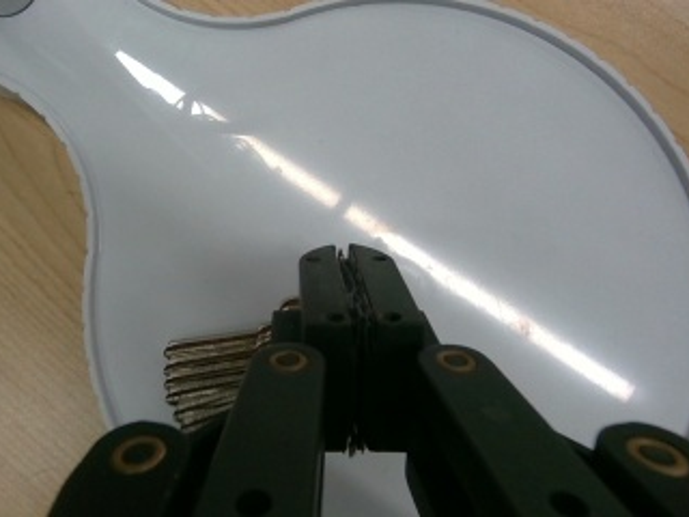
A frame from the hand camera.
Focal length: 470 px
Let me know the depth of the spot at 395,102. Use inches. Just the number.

5.2

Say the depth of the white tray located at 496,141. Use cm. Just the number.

13.2

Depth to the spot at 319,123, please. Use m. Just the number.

0.131

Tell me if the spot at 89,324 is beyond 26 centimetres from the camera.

no

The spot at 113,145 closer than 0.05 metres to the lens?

no

